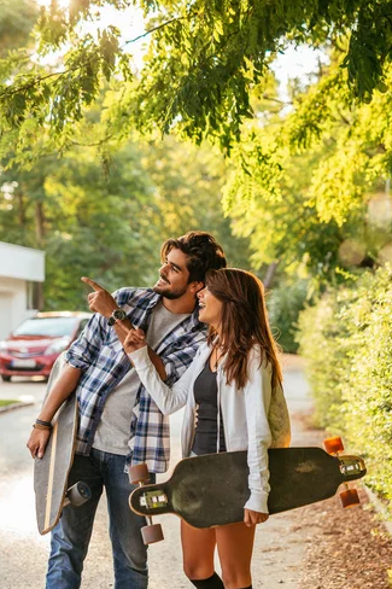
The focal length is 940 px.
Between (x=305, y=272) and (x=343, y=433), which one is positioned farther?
(x=305, y=272)

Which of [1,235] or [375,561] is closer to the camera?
[375,561]

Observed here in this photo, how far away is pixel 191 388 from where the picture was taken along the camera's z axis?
4008 millimetres

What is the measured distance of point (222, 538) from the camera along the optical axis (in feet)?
12.6

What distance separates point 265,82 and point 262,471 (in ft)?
25.8

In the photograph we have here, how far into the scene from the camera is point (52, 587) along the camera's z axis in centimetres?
407

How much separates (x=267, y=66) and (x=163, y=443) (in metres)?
2.82

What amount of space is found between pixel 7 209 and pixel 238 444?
4370 cm

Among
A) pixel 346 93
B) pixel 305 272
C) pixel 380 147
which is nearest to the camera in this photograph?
pixel 346 93

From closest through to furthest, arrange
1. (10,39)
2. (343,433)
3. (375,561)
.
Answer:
(375,561) → (343,433) → (10,39)

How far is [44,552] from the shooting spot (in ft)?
22.4

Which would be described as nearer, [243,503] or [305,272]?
[243,503]

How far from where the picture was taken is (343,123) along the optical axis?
45.4 feet

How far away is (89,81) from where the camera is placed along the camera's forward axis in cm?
616

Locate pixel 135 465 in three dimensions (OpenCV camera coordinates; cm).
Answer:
(-24, 68, 375)

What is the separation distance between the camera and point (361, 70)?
17.3ft

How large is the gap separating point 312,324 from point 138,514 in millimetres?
12840

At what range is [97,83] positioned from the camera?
6246 millimetres

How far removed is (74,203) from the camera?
4690 centimetres

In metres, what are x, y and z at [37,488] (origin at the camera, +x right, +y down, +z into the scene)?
(-0.71, 0.87, 4.21)

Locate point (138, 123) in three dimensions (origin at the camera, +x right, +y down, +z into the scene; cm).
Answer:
(-53, -156, 861)

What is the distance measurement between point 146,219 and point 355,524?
44083 mm

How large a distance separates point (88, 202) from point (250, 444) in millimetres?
43606
